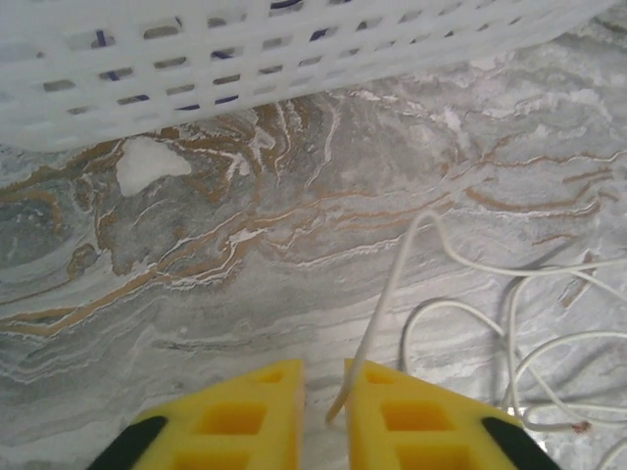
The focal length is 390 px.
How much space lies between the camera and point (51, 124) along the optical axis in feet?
0.303

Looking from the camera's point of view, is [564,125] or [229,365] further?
[564,125]

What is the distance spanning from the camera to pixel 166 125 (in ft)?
0.384

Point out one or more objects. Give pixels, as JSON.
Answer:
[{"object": "white cable", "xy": [384, 295]}, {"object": "white basket", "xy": [295, 50]}]

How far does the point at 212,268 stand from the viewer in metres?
0.113

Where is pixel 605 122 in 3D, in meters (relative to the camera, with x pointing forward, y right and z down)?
(0.149, 0.113, -0.044)

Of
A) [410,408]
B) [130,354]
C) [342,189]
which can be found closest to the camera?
[410,408]

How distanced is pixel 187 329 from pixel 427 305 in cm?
7.2

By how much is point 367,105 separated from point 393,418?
101mm

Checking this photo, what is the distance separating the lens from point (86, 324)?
10.5 cm

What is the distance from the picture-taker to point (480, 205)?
13.2 cm

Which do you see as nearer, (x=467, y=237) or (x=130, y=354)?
(x=130, y=354)

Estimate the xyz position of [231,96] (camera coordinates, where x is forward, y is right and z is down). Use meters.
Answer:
(0.109, -0.025, -0.040)

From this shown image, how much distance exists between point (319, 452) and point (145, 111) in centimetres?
10.4

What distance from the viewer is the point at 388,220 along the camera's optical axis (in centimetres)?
12.5

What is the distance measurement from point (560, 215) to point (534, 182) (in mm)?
15

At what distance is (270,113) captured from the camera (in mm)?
127

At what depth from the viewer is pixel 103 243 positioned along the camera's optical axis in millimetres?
110
